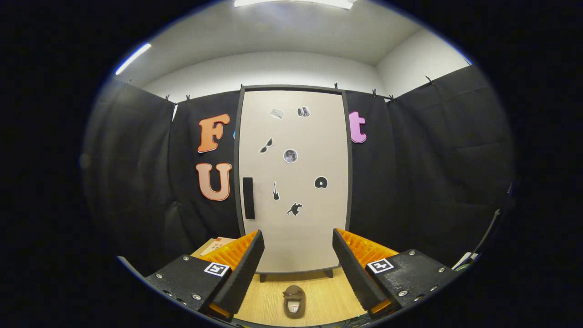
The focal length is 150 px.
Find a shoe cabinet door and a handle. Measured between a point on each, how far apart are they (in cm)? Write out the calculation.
Shoe cabinet door: pixel (294, 182), depth: about 45.0 cm
Handle: pixel (248, 198), depth: about 41.2 cm
Gap across the image: about 14.1 cm
Depth gap = 45.0 - 41.2 = 3.8 cm
Straight-line distance = sqrt(gap across the image^2 + depth gap^2) = sqrt(14.1^2 + 3.8^2) = 14.6 cm
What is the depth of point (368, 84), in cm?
114.2
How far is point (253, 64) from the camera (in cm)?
106.7
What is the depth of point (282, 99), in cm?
44.1
